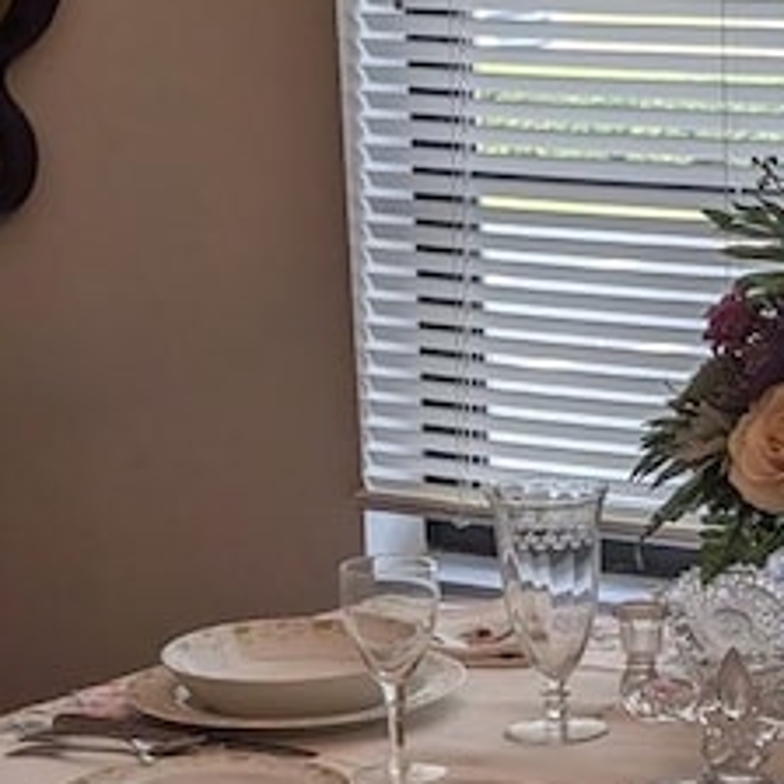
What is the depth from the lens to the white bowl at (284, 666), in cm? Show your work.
Opposite edges: (170, 676), (366, 662)
Physical size parallel to the image plane ≈ 14.6 cm
Apparent size = √((366 − 170)² + (676 − 662)²) = 196 px
Focal length ≈ 3090 px
Distance from the camera = focal length × physical size ÷ apparent size = 3090 × 14.6 ÷ 196 = 230.2 cm
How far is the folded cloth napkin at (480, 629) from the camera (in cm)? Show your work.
Opposite edges: (435, 640), (520, 640)
Physical size parallel to the image plane ≈ 6.8 cm
Apparent size = 520 − 435 = 85 px
Distance from the camera = focal length × physical size ÷ apparent size = 3090 × 6.8 ÷ 85 = 247.2 cm
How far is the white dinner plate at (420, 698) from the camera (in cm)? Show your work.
Opposite edges: (127, 704), (457, 691)
Physical size parallel to the image plane ≈ 24.2 cm
Apparent size = √((457 − 127)² + (704 − 691)²) = 330 px
Distance from the camera = focal length × physical size ÷ apparent size = 3090 × 24.2 ÷ 330 = 226.6 cm
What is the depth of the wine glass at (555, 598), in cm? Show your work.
Opposite edges: (547, 480), (550, 746)
Physical size parallel to the image plane ≈ 18.5 cm
Apparent size = √((550 − 547)² + (746 − 480)²) = 266 px
Distance from the camera = focal length × physical size ÷ apparent size = 3090 × 18.5 ÷ 266 = 214.9 cm
